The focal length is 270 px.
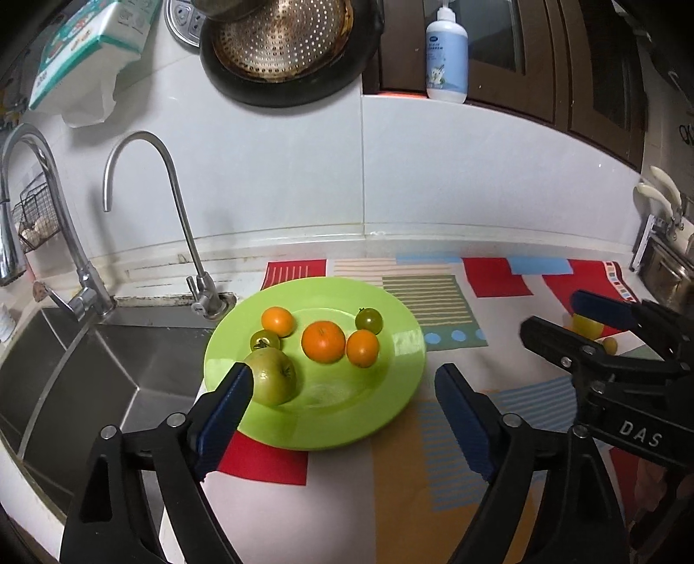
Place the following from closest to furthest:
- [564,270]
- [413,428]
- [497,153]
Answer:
[413,428] → [497,153] → [564,270]

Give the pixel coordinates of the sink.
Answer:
[87, 369]

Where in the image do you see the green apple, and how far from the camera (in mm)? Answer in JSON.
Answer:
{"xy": [273, 376], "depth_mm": 192}

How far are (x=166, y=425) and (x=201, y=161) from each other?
36.7cm

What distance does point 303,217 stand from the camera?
370 millimetres

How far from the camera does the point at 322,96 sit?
257 millimetres

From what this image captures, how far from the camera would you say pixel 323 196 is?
0.351m

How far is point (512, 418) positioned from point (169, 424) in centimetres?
11.4

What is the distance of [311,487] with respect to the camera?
0.158 metres

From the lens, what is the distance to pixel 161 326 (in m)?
0.330

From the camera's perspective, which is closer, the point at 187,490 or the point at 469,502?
the point at 187,490

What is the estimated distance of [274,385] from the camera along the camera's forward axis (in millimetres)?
191

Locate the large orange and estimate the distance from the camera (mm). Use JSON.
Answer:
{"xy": [323, 341], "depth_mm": 236}

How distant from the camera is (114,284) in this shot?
402 mm

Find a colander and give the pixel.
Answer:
(277, 39)

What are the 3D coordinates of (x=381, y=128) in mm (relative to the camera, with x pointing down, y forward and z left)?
(-213, 291, -48)

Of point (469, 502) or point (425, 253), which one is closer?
point (469, 502)

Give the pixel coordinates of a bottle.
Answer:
[446,52]

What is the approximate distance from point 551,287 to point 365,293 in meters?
0.307

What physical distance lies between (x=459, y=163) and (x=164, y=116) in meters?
0.433

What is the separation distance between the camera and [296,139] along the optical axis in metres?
0.300

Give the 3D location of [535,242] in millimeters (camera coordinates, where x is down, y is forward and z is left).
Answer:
(-90, 368, -329)
